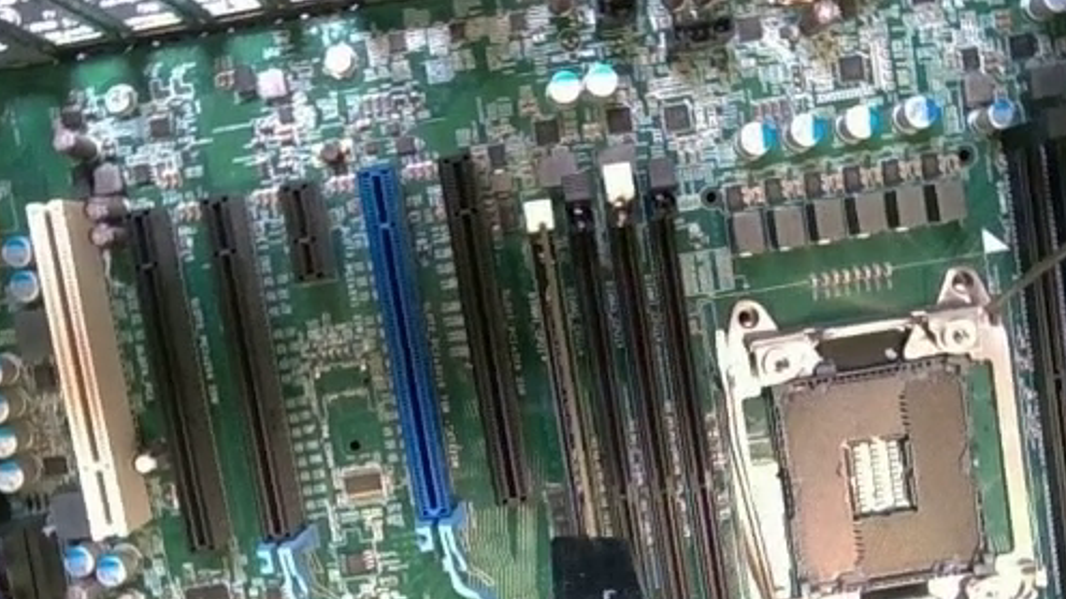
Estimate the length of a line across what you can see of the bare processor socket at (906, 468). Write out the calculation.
Real size: about 7.5 cm
Edge pixels: (743, 488), (1024, 454)
Size in pixels = sqrt((1024 - 743)^2 + (488 - 454)^2) = 283 px
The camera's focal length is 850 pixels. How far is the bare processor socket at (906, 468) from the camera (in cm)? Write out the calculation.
Distance = focal length * real size / size in pixels = 850 * 7.5 / 283 = 22.5 cm
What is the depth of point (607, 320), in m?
0.218
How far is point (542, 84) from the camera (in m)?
0.218
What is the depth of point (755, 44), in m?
0.216
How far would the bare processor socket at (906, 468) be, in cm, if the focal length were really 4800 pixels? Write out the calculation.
Distance = focal length * real size / size in pixels = 4800 * 7.5 / 283 = 127.2 cm
